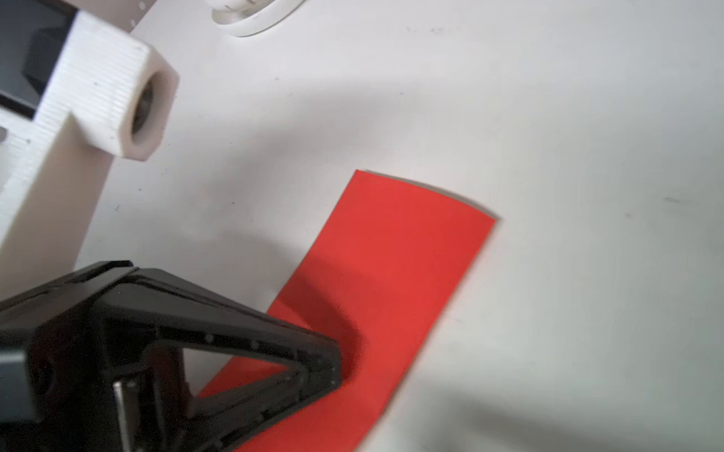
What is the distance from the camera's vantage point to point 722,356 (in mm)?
111

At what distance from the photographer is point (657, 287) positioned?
0.412ft

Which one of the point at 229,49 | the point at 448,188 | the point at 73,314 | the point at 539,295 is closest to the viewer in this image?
the point at 73,314

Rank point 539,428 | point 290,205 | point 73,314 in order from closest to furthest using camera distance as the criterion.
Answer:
1. point 73,314
2. point 539,428
3. point 290,205

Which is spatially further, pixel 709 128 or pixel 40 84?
pixel 709 128

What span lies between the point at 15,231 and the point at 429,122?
0.17m

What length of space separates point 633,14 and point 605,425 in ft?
0.55

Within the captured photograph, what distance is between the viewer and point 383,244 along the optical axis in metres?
0.17

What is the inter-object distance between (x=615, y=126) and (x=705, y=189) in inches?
1.48

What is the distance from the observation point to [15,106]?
0.328ft

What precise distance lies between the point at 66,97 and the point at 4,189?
0.03 metres

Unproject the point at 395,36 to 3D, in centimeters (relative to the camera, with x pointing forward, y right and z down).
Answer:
(25.2, 1.9, -11.0)

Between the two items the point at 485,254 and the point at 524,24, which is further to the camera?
the point at 524,24

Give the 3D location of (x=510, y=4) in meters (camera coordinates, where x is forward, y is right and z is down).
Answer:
(0.224, 0.079, -0.110)

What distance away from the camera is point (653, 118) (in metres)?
0.16

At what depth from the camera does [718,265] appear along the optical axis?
12.3 centimetres

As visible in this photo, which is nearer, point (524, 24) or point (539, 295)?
point (539, 295)

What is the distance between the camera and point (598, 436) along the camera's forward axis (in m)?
0.11

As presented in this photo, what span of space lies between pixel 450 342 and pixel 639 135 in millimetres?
101

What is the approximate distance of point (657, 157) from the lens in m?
0.15

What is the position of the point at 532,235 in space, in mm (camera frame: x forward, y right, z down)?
(149, 63, 4)

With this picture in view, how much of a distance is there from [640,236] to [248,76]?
0.28 m

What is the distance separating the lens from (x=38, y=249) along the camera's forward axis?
0.11m
